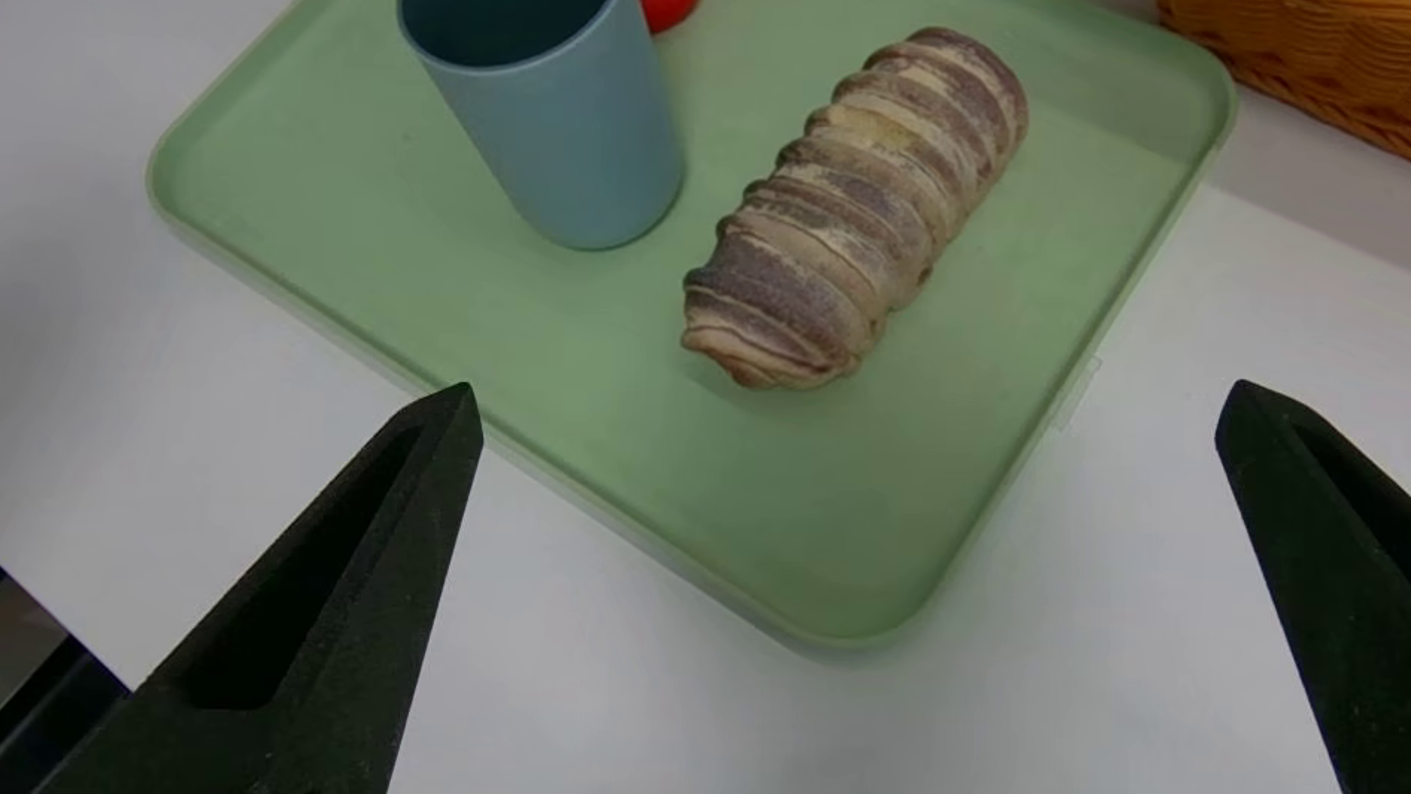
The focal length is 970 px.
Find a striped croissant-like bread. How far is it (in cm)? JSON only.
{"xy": [837, 230], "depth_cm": 31.3}
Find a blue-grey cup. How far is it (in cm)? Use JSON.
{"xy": [519, 11], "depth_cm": 32.7}
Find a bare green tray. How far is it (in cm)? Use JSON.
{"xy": [804, 496], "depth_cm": 32.7}
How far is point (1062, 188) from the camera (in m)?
0.356
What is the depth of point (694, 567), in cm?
31.6
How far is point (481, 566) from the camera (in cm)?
33.6
